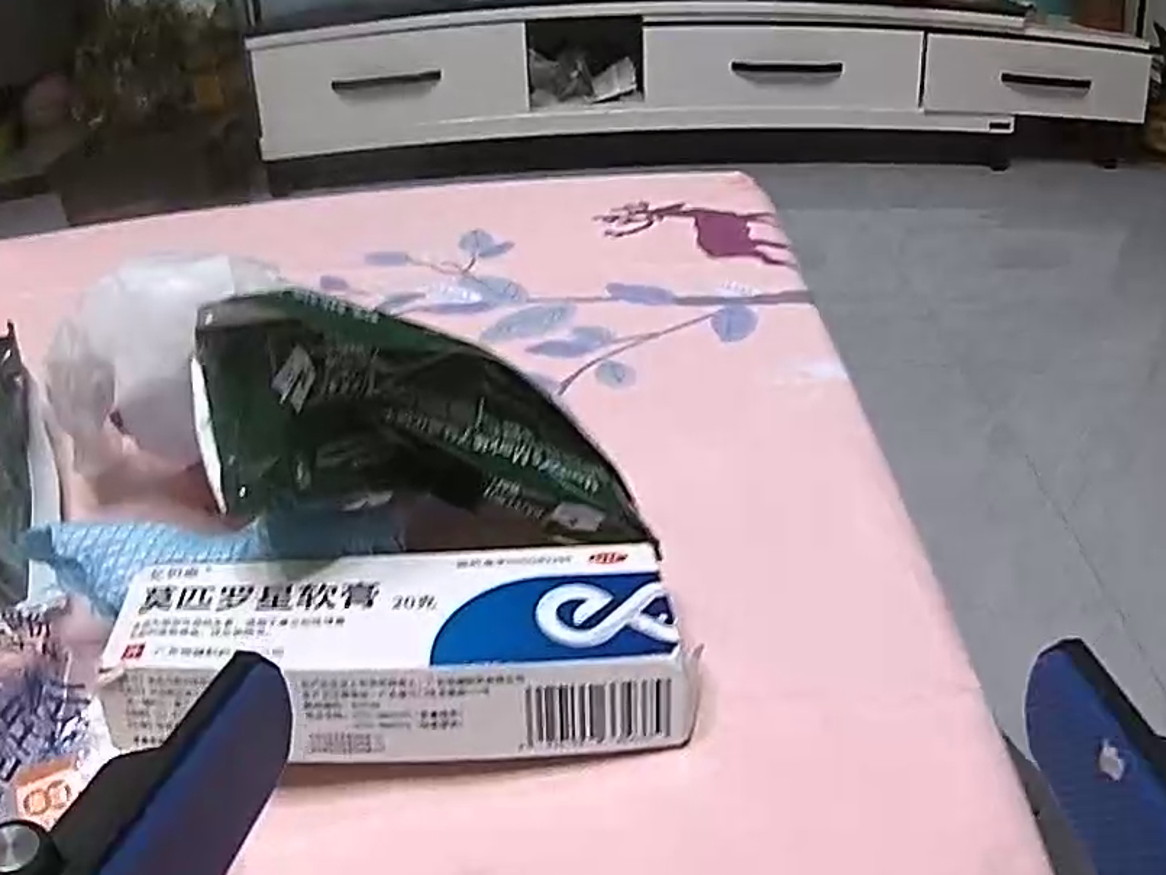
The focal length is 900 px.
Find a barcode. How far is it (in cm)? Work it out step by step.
Pixel: (633, 706)
Edge pixels: (527, 719), (671, 708)
Size in pixels = √((671 − 527)² + (719 − 708)²) = 144 px
True size ≈ 3.2 cm
Distance = focal length × true size / size in pixels = 900 × 3.2 / 144 = 20.0 cm
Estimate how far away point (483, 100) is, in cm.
174.1
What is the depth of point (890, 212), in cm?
164.5
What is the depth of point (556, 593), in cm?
20.1
